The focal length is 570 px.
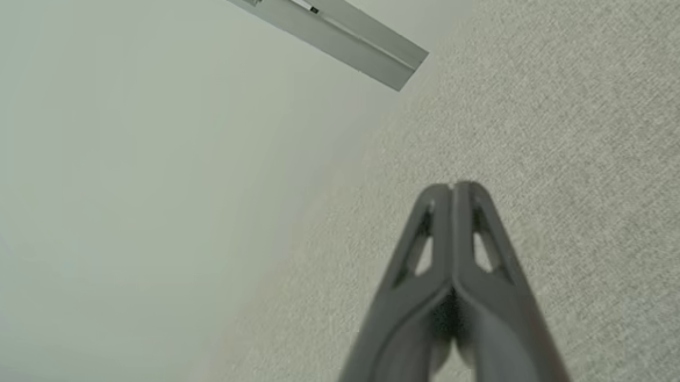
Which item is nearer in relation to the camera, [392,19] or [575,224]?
[575,224]

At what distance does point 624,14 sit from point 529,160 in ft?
0.254

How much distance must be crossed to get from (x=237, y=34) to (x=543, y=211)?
624 millimetres

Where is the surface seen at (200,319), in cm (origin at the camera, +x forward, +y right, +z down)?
(115.8, -25.7, 24.2)

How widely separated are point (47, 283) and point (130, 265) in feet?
0.508

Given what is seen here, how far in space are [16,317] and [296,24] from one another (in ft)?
2.594

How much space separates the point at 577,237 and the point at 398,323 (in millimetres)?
159

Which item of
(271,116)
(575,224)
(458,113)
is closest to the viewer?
(575,224)

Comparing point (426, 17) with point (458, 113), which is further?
point (426, 17)

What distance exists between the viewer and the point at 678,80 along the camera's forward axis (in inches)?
7.60

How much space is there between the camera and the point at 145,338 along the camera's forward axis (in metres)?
1.195

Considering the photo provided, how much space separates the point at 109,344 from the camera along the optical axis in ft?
3.944

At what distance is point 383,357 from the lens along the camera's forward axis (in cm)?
6.9

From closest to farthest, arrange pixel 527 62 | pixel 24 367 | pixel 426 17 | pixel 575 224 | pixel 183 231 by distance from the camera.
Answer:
pixel 575 224
pixel 527 62
pixel 426 17
pixel 183 231
pixel 24 367

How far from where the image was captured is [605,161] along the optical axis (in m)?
0.211

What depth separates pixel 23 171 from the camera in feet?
3.048

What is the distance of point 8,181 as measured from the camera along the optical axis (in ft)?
3.090

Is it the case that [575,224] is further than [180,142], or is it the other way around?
[180,142]

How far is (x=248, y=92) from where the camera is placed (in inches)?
32.78

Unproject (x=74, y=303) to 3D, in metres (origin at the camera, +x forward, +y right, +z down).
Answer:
(1.127, -0.468, 0.200)

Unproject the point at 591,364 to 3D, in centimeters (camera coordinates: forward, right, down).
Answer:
(18.6, 8.4, 5.8)

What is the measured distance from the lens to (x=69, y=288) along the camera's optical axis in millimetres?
1101

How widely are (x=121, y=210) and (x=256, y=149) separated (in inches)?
9.89
